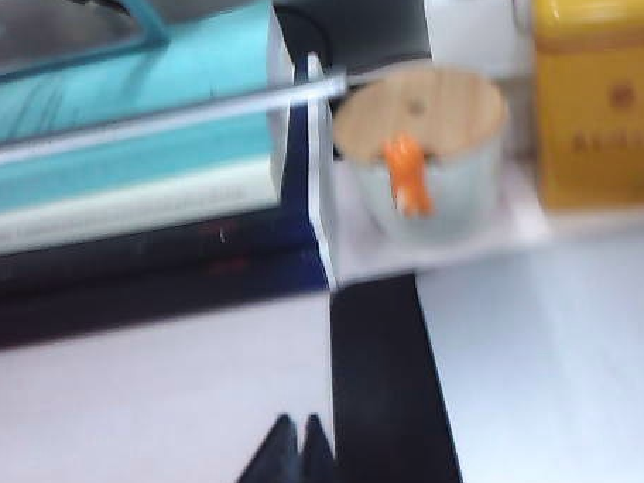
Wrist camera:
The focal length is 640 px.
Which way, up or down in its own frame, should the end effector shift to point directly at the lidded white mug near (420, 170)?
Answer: down
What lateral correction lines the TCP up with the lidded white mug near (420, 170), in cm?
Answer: 3.3 to the right
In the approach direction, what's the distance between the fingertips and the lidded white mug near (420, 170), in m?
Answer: 0.224
